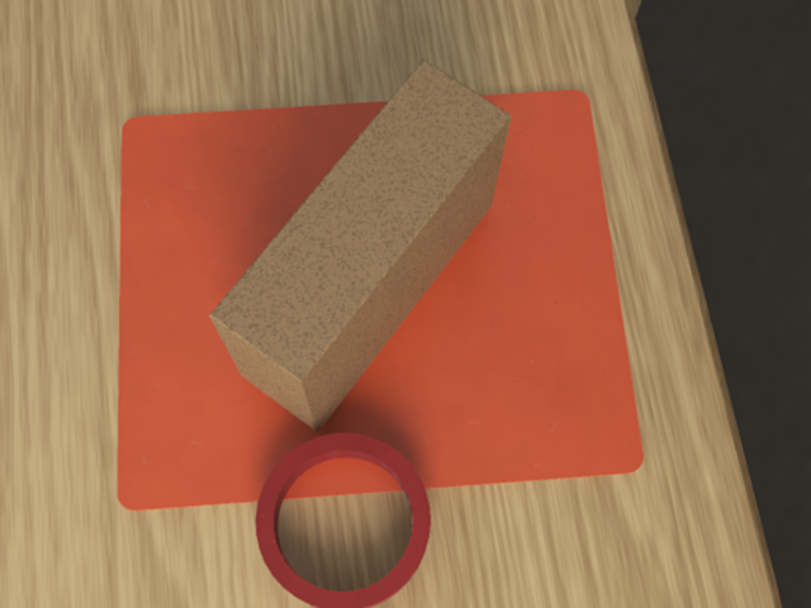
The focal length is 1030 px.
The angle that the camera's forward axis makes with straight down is 19°.
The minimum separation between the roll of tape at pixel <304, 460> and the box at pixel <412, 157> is 0.8 cm.
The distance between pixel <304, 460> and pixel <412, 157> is 17.8 cm.
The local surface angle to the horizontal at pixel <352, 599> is 0°.
